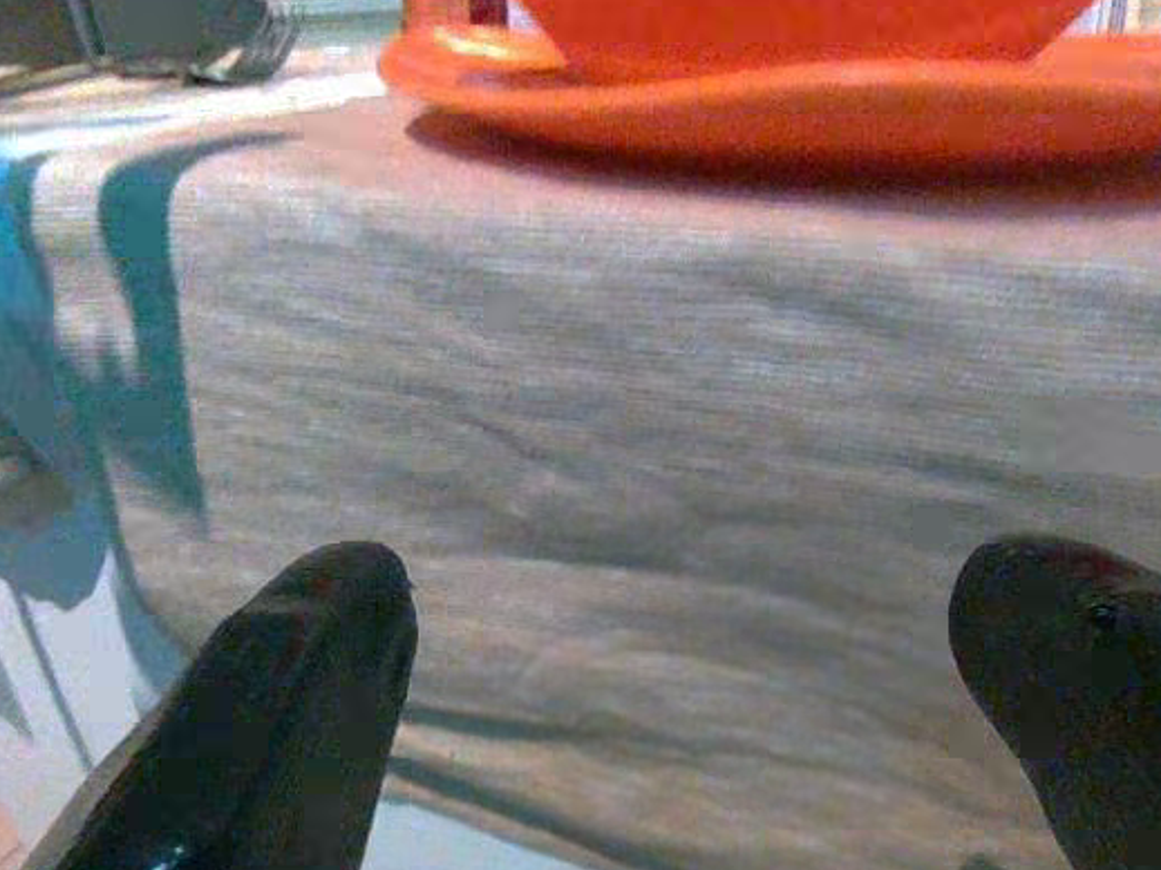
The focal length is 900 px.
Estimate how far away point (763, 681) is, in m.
0.188
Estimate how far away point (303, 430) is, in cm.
19.4
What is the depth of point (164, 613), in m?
0.240
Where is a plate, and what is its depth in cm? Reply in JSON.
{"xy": [1110, 95], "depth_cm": 13.2}
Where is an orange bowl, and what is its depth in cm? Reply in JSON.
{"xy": [623, 25], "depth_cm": 19.8}
